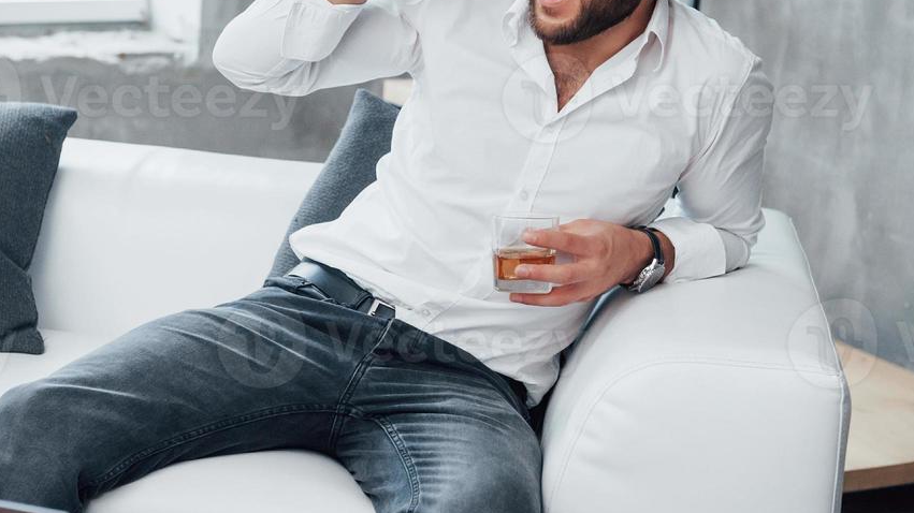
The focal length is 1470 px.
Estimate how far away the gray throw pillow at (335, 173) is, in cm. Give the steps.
Opposite edges: (367, 88), (270, 278)
Real size ≈ 31.7 cm
Size in pixels = √((367 − 270)² + (278 − 88)²) = 213 px
Distance = focal length × real size ÷ size in pixels = 1470 × 31.7 ÷ 213 = 218.8 cm
